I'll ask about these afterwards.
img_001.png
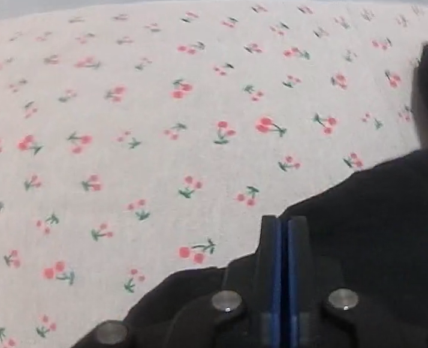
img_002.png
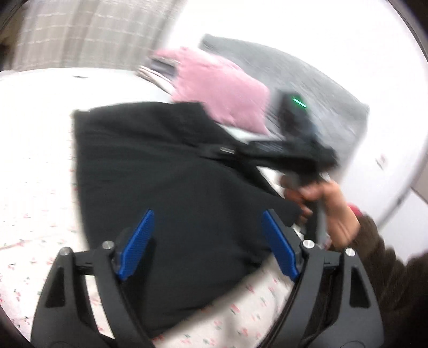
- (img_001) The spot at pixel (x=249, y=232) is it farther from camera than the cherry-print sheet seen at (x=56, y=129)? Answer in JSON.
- {"answer": false}
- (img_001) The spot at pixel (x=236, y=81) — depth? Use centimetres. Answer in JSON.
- {"answer_cm": 23.0}
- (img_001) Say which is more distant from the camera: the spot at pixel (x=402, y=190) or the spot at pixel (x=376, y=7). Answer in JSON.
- {"answer": "spot at pixel (x=376, y=7)"}
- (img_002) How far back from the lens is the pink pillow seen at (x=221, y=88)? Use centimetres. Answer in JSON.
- {"answer_cm": 74.5}
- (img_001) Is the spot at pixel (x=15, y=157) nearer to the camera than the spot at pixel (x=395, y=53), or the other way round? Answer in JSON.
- {"answer": "spot at pixel (x=15, y=157)"}
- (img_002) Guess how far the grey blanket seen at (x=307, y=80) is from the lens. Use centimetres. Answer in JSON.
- {"answer_cm": 85.2}
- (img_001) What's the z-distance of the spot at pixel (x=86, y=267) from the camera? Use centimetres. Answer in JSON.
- {"answer_cm": 17.6}
